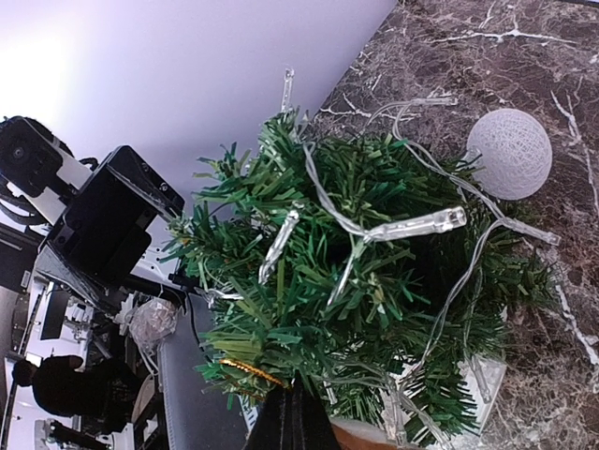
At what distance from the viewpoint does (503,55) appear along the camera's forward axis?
0.334m

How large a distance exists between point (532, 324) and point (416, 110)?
344 mm

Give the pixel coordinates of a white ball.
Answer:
(510, 155)

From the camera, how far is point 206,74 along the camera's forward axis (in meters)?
0.606

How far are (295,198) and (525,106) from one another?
358mm

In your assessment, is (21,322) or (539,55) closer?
(539,55)

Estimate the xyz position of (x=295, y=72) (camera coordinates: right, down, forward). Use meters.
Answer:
(0.010, -0.339, 0.660)

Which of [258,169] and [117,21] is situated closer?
[258,169]

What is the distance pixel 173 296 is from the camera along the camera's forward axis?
34.58 inches

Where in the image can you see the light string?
[412,225]

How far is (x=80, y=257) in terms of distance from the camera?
191 mm

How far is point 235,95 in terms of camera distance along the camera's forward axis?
2.130 feet

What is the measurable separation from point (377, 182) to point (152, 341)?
1.014 metres

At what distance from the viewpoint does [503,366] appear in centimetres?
23.1

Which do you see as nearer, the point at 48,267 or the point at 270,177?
the point at 270,177

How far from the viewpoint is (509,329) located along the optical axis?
24.2 cm

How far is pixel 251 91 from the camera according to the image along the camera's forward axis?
0.655 metres

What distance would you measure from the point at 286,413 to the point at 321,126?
63.2 cm

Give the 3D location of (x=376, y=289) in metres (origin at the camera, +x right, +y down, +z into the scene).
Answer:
(0.025, 0.018, 0.090)
